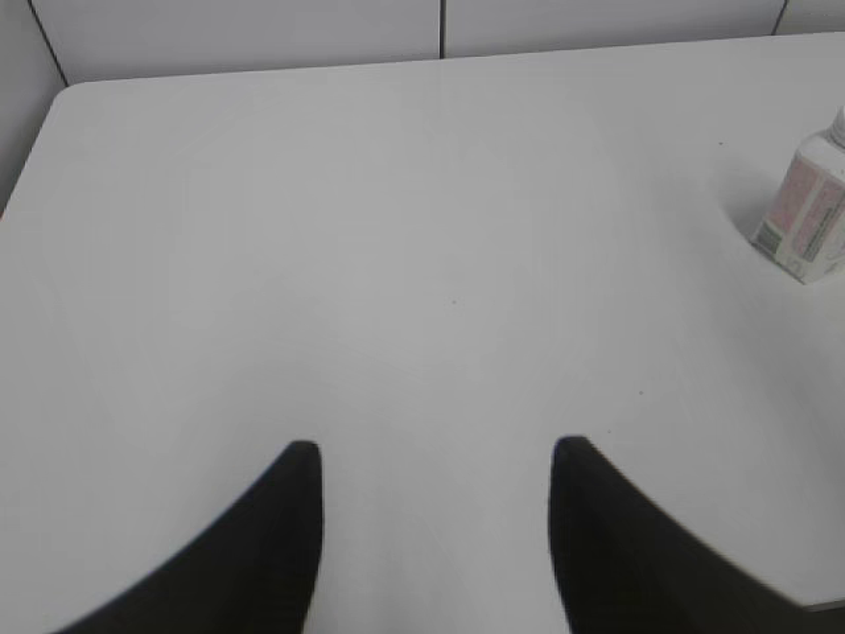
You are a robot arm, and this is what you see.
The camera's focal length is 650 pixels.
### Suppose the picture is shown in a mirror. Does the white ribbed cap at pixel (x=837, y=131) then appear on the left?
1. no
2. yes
2

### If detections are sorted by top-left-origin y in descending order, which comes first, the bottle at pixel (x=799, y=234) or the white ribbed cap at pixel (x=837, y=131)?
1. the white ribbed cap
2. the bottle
2

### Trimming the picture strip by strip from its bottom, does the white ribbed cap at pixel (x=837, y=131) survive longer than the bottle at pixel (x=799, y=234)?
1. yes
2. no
1

